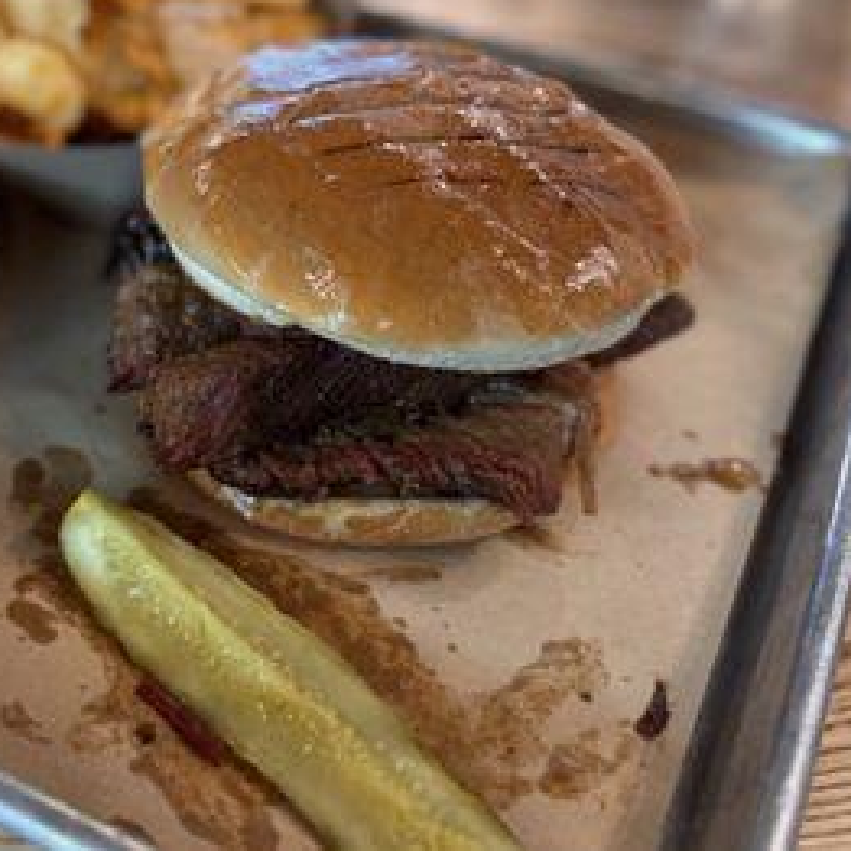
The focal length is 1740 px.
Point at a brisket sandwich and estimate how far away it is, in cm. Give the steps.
Location: (391, 287)
Edge pixels: (112, 345), (683, 228)
Size in the image = √((683 - 112)² + (345 - 228)²) = 583 px
Physical size ≈ 10.8 cm
Distance from the camera = focal length · physical size / size in the image = 1740 · 10.8 / 583 = 32.2 cm
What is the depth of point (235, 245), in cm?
31.6
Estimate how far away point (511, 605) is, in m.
0.327
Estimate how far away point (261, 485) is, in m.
0.324
